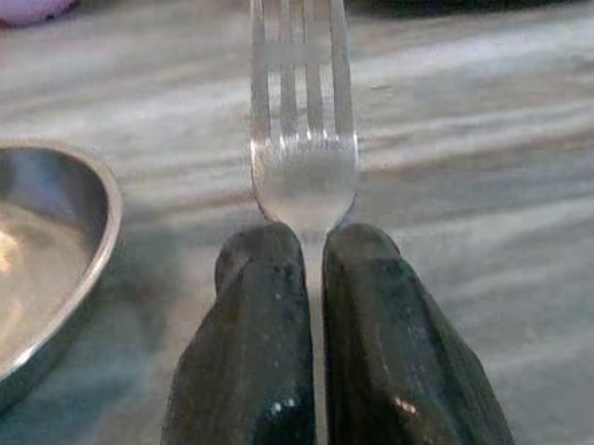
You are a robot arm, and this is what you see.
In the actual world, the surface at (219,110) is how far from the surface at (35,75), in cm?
17.0

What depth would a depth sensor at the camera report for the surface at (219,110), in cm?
29.0

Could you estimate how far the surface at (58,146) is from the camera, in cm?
19.2

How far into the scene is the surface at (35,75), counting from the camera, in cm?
37.3

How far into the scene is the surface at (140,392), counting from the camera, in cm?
14.6

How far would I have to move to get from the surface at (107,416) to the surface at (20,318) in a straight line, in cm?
4.9

